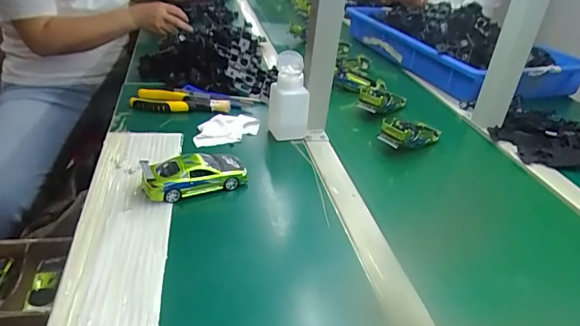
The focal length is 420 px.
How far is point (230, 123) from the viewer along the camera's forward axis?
27.51 inches

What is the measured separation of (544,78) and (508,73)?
0.802 feet

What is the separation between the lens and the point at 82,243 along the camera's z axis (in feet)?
1.498

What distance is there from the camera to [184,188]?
51.6 cm

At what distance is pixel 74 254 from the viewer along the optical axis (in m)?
0.445

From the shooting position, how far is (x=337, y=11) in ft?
1.928

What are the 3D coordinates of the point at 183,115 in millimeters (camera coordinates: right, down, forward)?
(-188, -85, 742)

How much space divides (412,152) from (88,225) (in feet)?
1.568

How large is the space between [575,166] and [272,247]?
20.38 inches

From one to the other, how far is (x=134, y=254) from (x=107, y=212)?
0.077m

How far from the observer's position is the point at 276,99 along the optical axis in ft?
2.137

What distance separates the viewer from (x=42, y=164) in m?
1.002

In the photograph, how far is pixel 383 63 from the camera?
101.5cm

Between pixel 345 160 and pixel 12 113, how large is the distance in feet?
3.030

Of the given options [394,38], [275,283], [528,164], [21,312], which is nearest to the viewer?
[275,283]

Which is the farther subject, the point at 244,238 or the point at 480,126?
the point at 480,126

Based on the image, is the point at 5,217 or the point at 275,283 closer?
the point at 275,283

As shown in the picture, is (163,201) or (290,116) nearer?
(163,201)

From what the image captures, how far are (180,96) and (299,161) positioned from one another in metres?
0.274

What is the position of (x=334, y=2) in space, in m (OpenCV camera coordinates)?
(0.063, -0.224, 0.586)

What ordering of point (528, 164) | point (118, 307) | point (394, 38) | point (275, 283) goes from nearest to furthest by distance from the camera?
point (118, 307)
point (275, 283)
point (528, 164)
point (394, 38)

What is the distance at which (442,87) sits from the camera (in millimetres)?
905

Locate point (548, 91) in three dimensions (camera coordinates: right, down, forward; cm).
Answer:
(56.3, -15.5, 91.5)
